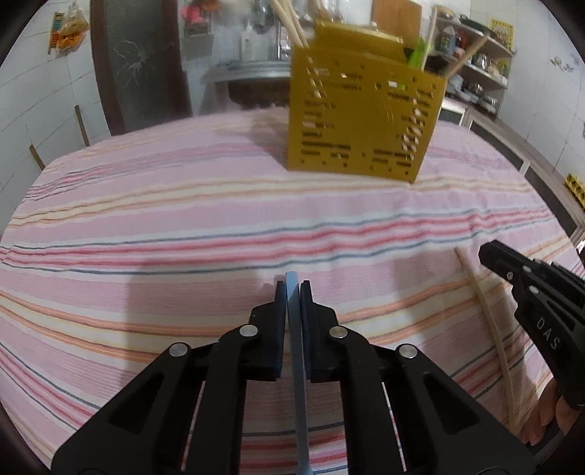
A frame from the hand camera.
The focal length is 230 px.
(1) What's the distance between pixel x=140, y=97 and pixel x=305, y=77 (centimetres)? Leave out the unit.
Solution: 156.4
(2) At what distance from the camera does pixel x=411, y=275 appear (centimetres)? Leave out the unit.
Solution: 14.9
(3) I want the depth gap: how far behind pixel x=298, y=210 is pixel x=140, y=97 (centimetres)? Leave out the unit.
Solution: 85.9
